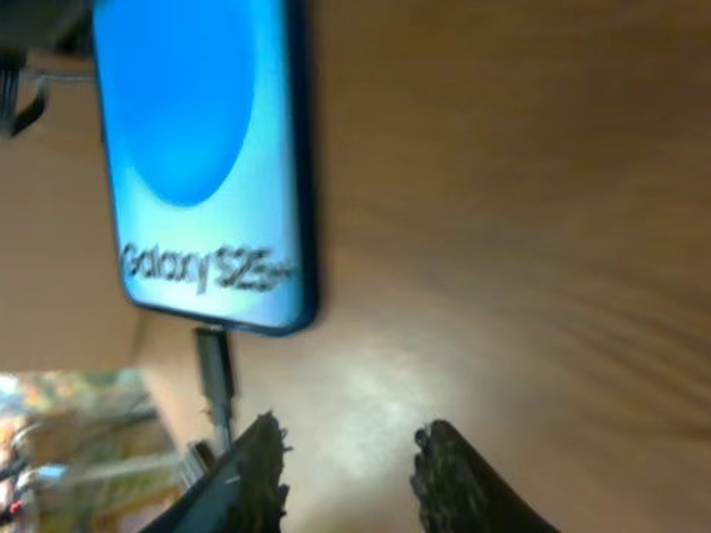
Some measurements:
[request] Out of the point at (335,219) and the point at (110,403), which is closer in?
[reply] point at (335,219)
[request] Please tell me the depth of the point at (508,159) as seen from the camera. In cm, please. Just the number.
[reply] 29.6
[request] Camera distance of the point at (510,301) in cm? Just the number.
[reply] 28.9
